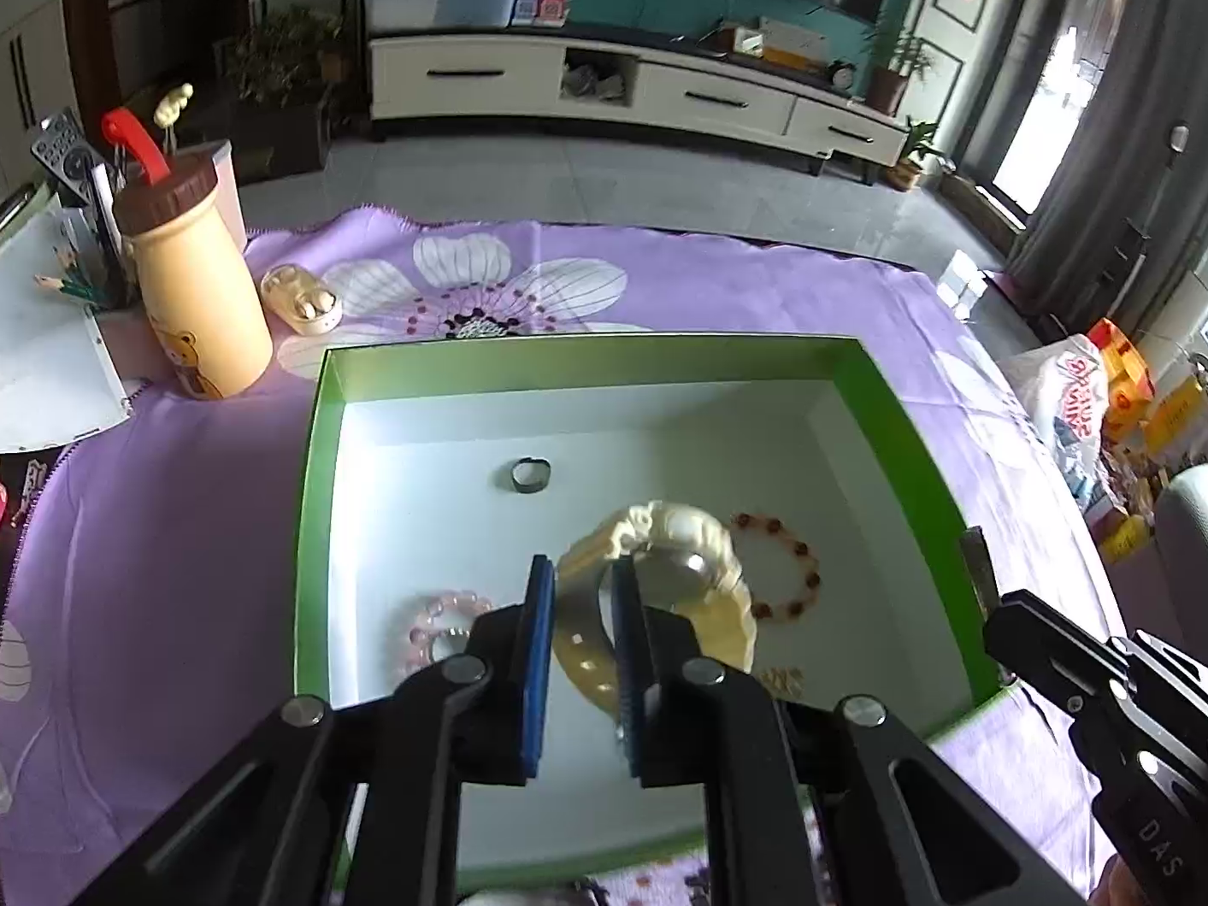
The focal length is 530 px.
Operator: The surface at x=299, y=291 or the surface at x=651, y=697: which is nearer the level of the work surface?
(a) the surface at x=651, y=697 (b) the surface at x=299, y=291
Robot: b
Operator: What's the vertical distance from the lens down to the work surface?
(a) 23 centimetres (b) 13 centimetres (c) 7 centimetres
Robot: a
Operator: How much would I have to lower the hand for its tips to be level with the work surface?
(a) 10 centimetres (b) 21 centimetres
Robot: a
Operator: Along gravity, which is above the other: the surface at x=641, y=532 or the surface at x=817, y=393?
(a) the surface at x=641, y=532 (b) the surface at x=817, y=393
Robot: a
